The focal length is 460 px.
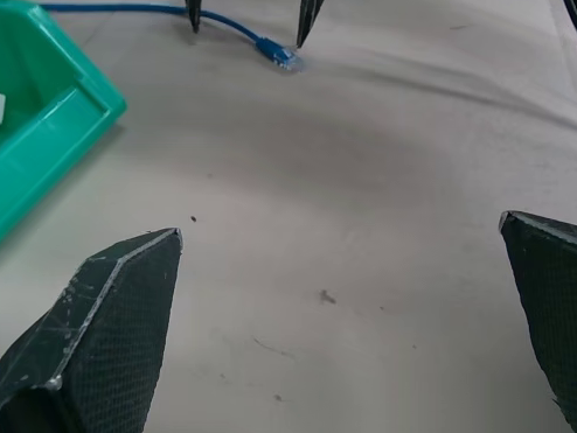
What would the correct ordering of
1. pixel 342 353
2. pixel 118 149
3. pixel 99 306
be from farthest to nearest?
pixel 118 149
pixel 342 353
pixel 99 306

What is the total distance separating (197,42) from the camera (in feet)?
1.089

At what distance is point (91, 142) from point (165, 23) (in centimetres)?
14.4

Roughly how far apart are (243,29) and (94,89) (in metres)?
0.136

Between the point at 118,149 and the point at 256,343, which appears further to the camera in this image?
the point at 118,149

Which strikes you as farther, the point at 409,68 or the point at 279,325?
the point at 409,68

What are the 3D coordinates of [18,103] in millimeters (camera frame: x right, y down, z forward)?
(-155, -65, 266)

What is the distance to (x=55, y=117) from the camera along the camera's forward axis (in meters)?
0.230

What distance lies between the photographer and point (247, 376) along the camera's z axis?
0.188 meters

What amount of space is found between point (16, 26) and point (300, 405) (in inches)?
9.01

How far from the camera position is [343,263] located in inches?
8.92

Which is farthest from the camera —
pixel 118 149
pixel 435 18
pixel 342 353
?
pixel 435 18

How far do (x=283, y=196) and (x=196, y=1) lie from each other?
0.159 metres

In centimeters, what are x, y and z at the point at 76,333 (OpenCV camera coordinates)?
(-2.8, 1.6, 6.2)

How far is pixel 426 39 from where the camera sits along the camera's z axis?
35.5 centimetres

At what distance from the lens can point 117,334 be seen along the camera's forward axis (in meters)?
0.069

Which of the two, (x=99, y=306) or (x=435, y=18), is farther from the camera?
(x=435, y=18)

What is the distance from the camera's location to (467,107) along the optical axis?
1.015 ft

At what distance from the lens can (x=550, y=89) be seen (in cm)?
32.8

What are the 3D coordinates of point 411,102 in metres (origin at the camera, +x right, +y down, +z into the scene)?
(0.083, -0.078, 0.309)

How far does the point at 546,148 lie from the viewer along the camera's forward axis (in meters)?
0.289

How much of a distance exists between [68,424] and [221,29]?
328 millimetres

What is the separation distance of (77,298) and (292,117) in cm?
23.8
